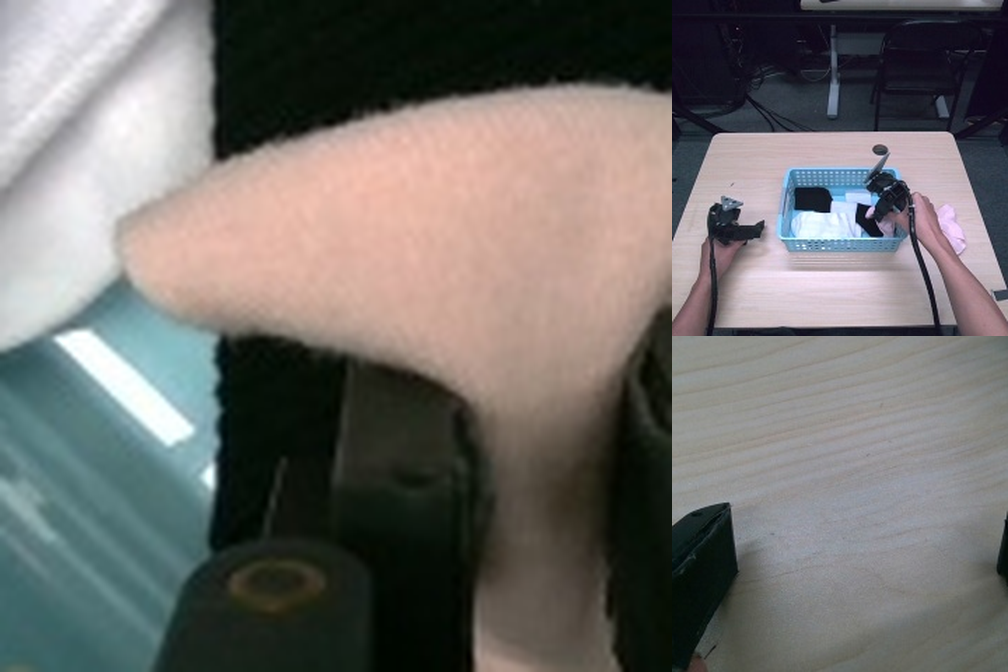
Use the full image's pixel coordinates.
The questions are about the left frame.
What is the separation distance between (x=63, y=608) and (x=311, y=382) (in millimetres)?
57

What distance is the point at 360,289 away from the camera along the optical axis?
8.6 cm

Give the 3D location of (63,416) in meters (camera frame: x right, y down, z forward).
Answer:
(-0.036, 0.011, 0.162)

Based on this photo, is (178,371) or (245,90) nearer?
(245,90)

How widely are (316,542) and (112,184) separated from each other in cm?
8.0

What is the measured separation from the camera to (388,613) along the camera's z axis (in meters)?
0.077

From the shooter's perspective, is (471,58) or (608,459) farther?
(471,58)

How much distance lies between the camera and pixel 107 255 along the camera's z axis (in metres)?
0.147

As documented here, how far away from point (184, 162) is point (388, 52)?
28 mm

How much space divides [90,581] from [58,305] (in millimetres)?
39

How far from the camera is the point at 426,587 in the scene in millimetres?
77

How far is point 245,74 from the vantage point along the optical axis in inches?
5.19

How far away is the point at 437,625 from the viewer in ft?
0.254

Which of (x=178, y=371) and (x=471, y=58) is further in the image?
(x=178, y=371)

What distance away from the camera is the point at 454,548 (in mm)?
77

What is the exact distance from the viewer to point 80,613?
0.534ft

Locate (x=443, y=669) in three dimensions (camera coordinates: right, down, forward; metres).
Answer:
(0.007, 0.022, 0.078)

